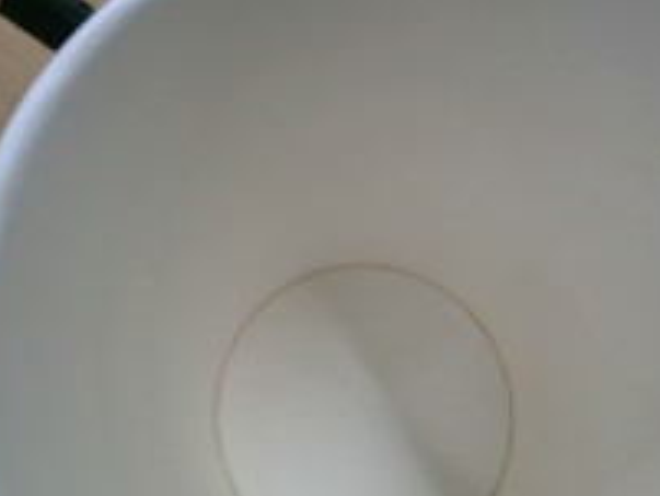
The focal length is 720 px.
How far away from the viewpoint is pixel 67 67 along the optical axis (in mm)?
64

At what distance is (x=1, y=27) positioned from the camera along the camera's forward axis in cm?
45.7

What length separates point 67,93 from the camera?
0.212 feet

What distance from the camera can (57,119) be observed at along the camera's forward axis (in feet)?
0.211

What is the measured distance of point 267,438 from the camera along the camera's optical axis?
0.104 meters

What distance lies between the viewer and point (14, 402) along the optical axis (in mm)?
63

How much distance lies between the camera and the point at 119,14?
6.6cm

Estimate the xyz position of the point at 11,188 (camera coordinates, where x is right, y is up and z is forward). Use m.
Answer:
(-0.027, 0.005, 0.062)

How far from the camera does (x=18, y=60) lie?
429mm

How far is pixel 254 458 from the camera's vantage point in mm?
104
